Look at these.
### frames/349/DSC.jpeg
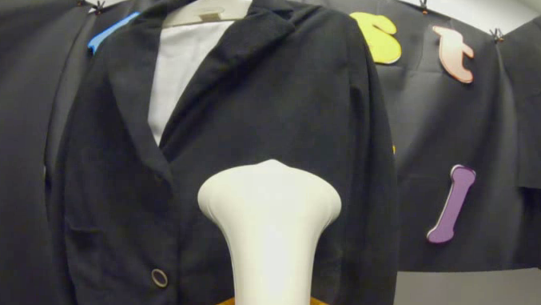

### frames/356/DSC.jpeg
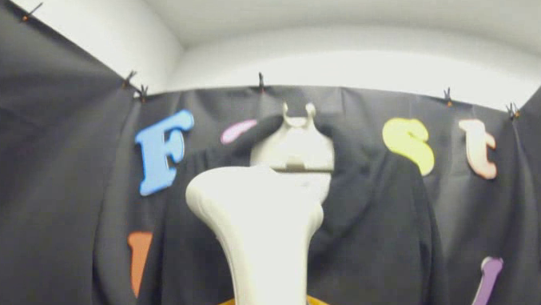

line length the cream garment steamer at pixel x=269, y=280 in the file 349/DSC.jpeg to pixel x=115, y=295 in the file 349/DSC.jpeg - 232 mm
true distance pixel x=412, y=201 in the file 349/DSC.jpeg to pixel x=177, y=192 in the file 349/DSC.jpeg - 682 mm
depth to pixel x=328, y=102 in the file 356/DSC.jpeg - 954 mm
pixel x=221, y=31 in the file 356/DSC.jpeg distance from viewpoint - 1871 mm
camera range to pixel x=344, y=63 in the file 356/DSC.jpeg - 1377 mm
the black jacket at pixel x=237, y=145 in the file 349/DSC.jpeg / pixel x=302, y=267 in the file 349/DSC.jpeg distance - 150 mm
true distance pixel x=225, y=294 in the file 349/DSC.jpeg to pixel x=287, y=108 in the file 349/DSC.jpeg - 207 mm
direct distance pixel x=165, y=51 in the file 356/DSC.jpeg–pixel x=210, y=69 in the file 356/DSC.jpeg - 472 mm
